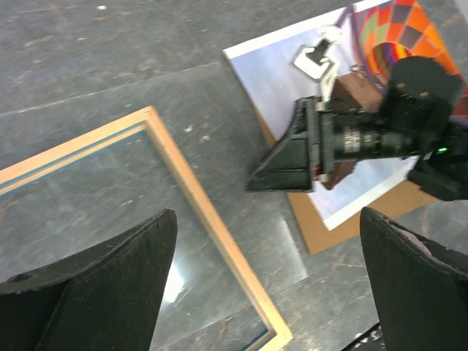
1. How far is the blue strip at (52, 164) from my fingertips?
32.2 centimetres
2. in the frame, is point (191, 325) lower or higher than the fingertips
lower
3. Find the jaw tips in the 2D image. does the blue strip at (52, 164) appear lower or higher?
higher
